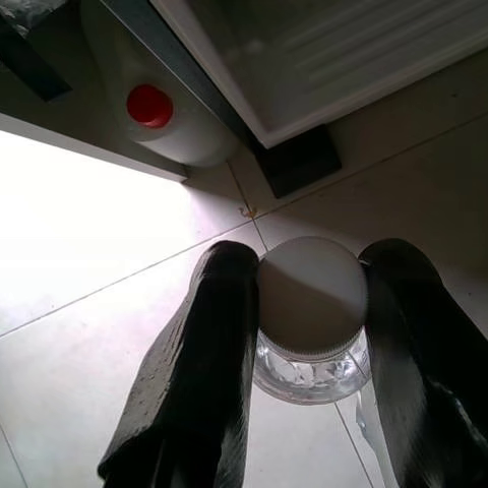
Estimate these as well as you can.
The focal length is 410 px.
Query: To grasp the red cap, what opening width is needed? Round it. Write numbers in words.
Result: Four centimetres.
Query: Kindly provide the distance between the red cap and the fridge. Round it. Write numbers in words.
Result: Twenty-seven centimetres.
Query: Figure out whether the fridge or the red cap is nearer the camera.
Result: The red cap.
